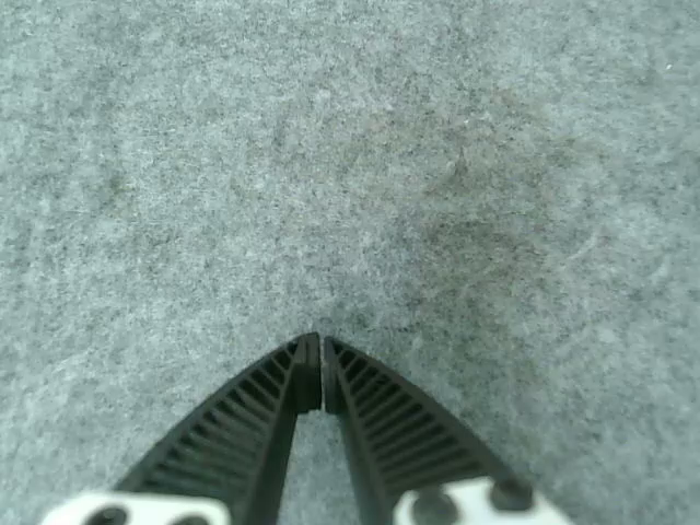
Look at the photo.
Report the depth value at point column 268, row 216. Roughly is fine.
17 centimeters

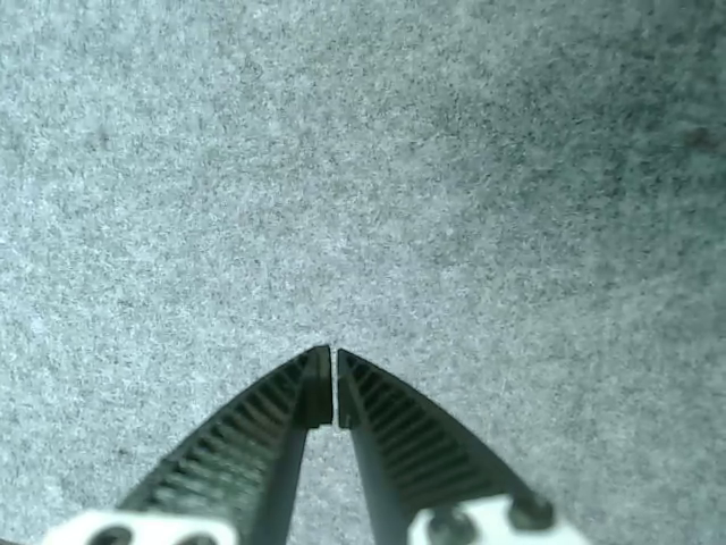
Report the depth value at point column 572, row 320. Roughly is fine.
21 centimeters

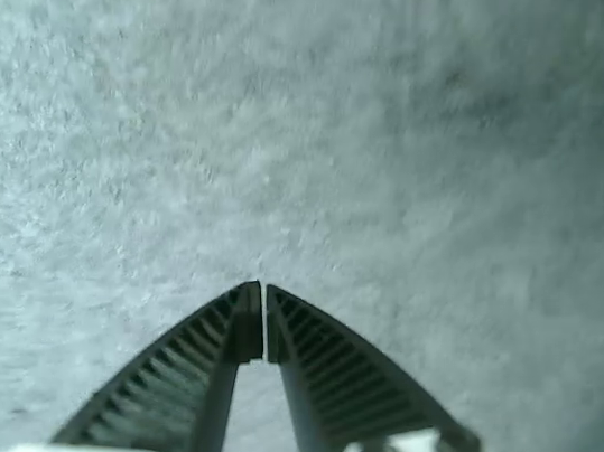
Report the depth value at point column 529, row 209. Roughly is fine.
21 centimeters

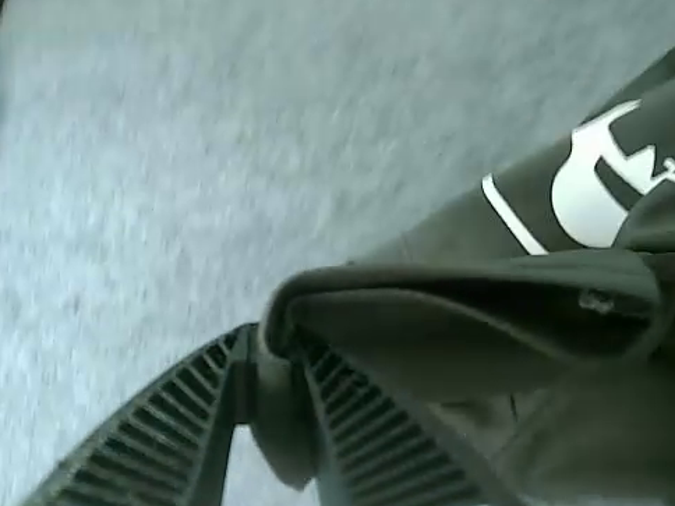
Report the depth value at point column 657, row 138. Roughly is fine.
21 centimeters

